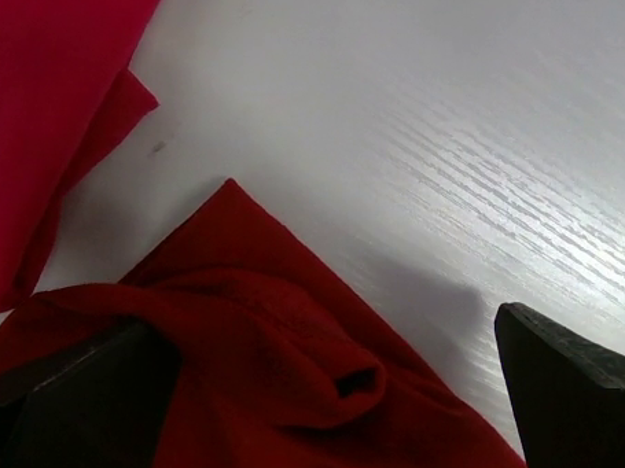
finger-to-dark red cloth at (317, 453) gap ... 4.4 centimeters
